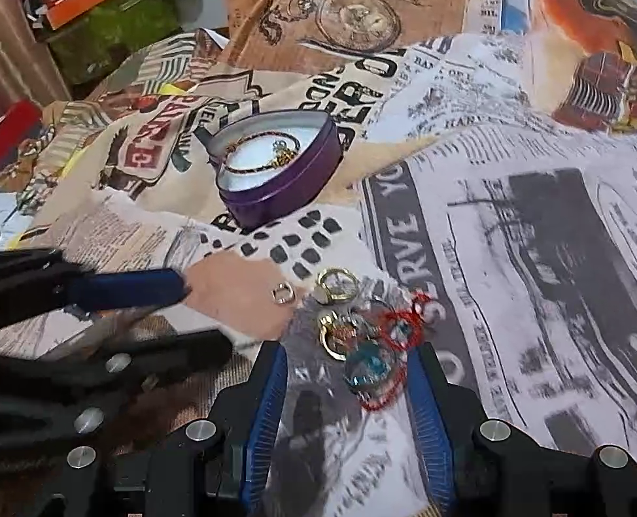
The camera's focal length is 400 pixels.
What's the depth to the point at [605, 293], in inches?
Approximately 6.5 inches.
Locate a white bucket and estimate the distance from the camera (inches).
I can't answer that: there isn't a white bucket in the photo.
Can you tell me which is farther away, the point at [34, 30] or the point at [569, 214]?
My answer is the point at [34, 30].
